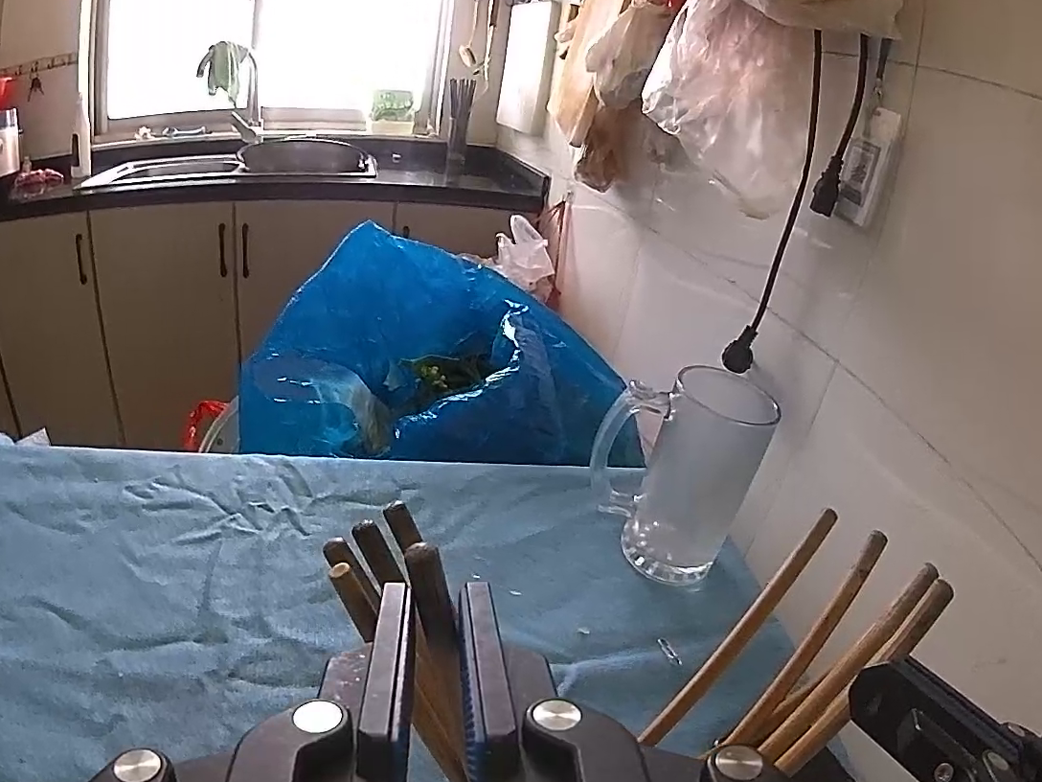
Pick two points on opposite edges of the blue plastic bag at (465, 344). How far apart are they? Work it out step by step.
Real size ~ 40.4 cm
Edge pixels: (265, 336), (594, 350)
Apparent size = sqrt((594 - 265)**2 + (350 - 336)**2) = 329 px
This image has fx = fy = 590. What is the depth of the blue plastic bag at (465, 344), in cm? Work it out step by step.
Depth = focal length * real size / apparent size = 590 * 40.4 / 329 = 72.4 cm
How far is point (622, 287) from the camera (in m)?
0.923
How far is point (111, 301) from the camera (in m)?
1.277
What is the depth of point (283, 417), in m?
0.653
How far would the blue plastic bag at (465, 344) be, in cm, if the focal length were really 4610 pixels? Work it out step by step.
Depth = focal length * real size / apparent size = 4610 * 40.4 / 329 = 566.1 cm
